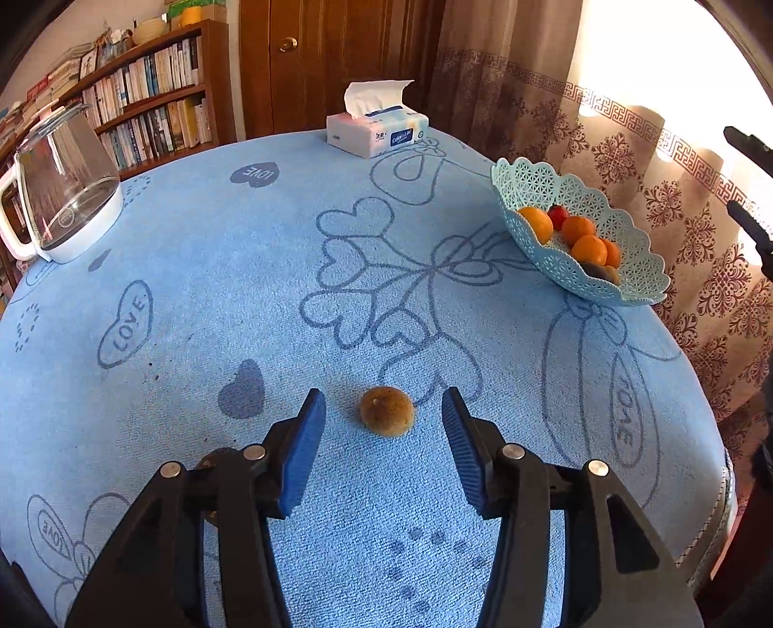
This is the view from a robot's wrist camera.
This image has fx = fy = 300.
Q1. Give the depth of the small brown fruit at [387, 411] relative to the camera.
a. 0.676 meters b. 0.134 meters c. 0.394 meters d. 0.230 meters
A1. b

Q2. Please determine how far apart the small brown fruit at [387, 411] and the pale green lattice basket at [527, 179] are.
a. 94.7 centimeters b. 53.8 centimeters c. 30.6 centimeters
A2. c

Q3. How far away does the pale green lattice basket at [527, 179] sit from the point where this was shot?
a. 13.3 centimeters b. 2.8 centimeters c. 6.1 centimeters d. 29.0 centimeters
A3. d

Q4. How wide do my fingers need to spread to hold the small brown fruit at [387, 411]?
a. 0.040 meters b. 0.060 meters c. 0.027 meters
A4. c

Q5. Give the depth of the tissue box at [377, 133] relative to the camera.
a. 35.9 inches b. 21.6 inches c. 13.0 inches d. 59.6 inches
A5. c

